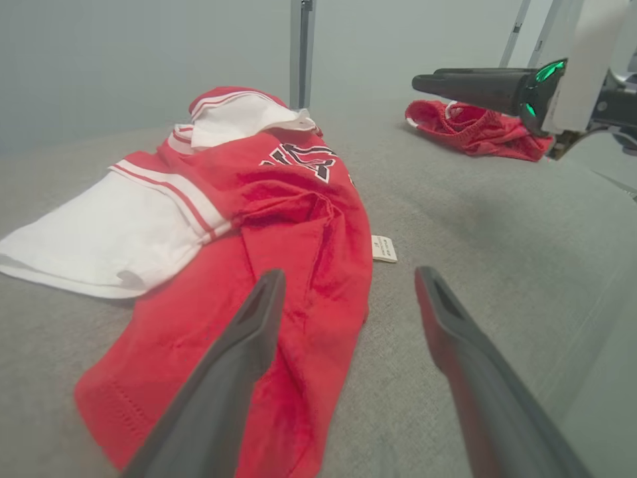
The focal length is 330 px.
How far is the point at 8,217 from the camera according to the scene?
242 mm

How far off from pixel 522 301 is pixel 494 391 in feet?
0.70

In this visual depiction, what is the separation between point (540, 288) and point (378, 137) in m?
0.26

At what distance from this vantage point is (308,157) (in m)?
0.28

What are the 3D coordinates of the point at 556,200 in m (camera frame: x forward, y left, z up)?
(0.350, -0.274, 0.044)

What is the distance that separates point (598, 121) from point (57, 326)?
0.32 metres

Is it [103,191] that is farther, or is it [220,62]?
[220,62]

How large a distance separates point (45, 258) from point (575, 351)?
0.35 metres

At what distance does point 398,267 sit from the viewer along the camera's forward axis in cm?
23.7

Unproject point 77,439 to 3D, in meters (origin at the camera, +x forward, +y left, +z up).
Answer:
(0.144, 0.100, -0.083)

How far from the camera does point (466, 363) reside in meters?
0.07

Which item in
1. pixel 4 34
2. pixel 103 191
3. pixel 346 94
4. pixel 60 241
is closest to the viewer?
pixel 60 241

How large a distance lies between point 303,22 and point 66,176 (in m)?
0.65

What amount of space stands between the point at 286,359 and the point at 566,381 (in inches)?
7.34

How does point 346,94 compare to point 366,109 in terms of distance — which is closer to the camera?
point 366,109

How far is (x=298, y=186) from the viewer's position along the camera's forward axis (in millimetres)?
232

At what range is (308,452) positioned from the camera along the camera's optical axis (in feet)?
0.47

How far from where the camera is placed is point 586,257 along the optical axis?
0.29 m

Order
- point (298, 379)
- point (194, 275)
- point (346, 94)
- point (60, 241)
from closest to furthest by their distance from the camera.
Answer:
point (298, 379)
point (194, 275)
point (60, 241)
point (346, 94)

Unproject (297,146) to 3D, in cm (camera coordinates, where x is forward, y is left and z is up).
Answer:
(29.6, 1.9, 8.2)

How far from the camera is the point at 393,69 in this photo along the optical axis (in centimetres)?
96.0

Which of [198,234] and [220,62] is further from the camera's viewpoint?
[220,62]

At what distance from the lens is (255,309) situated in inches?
3.55
